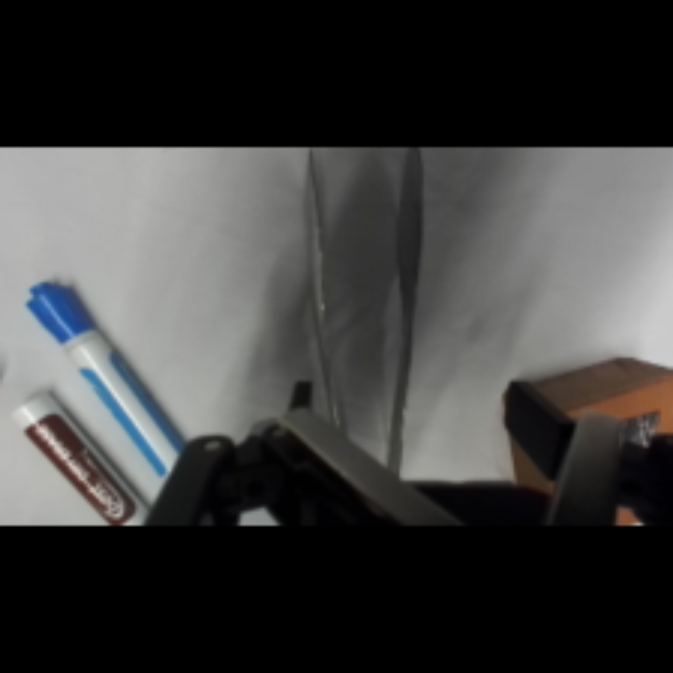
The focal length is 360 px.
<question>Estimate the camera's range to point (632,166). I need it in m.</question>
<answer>0.223 m</answer>
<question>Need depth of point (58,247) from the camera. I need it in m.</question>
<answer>0.184 m</answer>
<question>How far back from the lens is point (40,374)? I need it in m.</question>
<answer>0.193 m</answer>
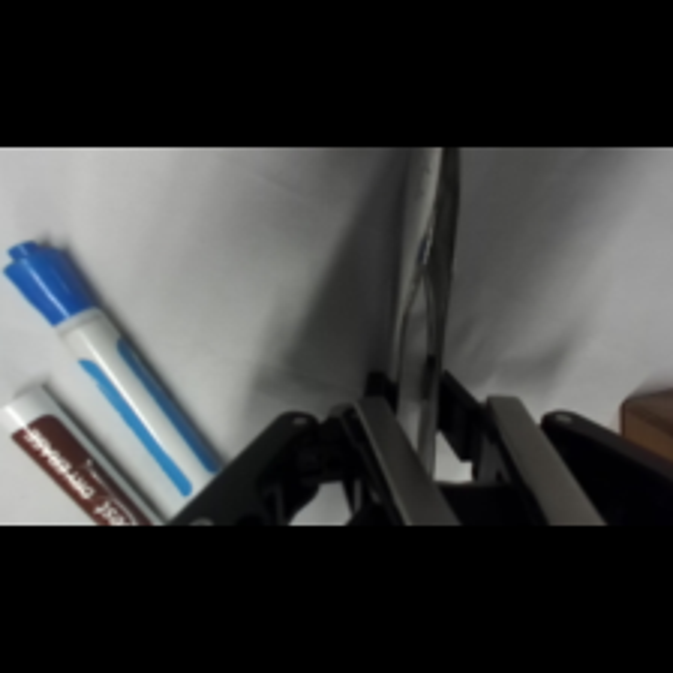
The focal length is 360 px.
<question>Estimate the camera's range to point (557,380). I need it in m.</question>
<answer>0.174 m</answer>
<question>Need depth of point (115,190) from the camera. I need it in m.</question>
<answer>0.136 m</answer>
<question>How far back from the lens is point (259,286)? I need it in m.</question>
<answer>0.150 m</answer>
